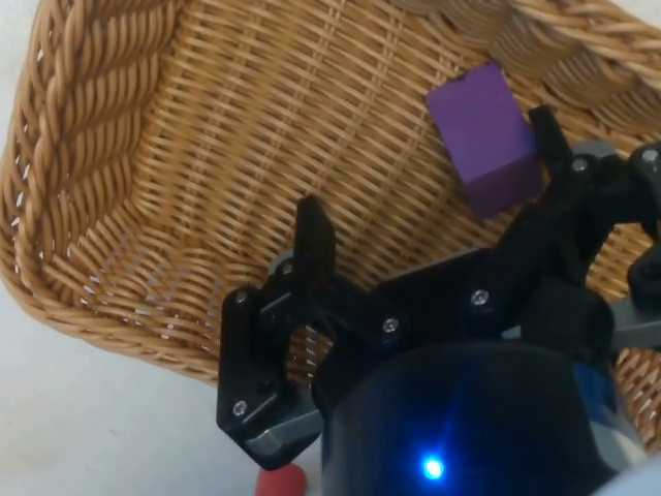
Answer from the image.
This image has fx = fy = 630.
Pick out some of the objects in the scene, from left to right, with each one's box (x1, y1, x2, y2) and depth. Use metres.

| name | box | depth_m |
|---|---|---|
| brown wicker basket | [0, 0, 661, 381] | 0.272 |
| purple block | [428, 63, 543, 218] | 0.238 |

